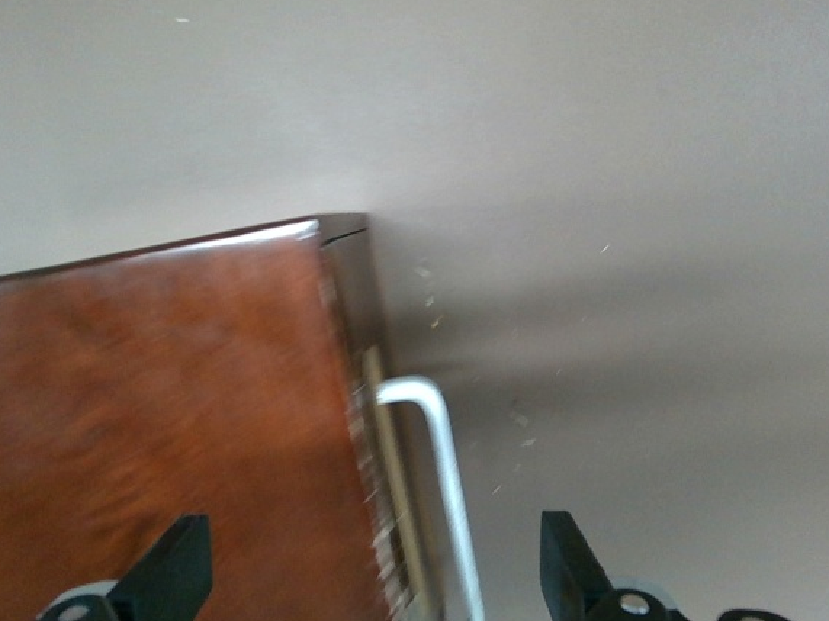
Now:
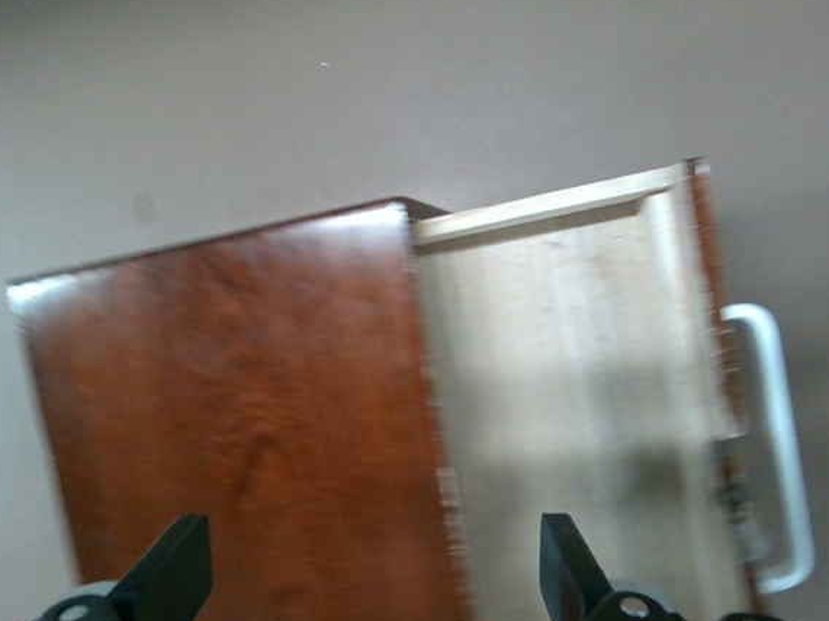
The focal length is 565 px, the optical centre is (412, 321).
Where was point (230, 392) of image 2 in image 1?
[93, 466]
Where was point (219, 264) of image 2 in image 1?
[67, 304]
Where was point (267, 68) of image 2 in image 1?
[106, 20]
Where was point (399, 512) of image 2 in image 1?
[326, 589]
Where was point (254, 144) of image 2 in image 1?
[95, 116]
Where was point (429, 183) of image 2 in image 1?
[318, 170]
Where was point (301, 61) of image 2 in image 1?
[151, 14]
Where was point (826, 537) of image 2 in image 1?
[712, 515]
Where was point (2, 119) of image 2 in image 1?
out of view
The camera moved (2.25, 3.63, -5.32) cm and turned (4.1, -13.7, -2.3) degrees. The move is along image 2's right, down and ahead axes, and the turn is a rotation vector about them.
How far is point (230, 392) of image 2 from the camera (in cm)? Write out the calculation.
Match in image 1: (93, 466)
Lens distortion: small
With the camera's turn undone = (93, 466) rotated by (-4.1, 13.7, 2.3) degrees = (243, 484)
Shift in y = 484 - 392 = 92 px
Pixels from centre = 484 - 321 = 163 px
Depth = (focal length · move down - pixels from centre · move ahead) / shift = (565 · 3.63 - 163 · (-5.32)) / 92 = (2050.95 - (-867.16)) / 92 = 2918.11 / 92 = 31.7 cm
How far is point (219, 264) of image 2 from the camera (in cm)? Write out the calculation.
Match in image 1: (67, 304)
Lens distortion: small
With the camera's turn undone = (67, 304) rotated by (-4.1, 13.7, 2.3) degrees = (232, 334)
Shift in y = 334 - 264 = 70 px
Pixels from centre = 334 - 321 = 13 px
Depth = (focal length · move down - pixels from centre · move ahead) / shift = (565 · 3.63 - 13 · (-5.32)) / 70 = (2050.95 - (-69.16)) / 70 = 2120.11 / 70 = 30.3 cm
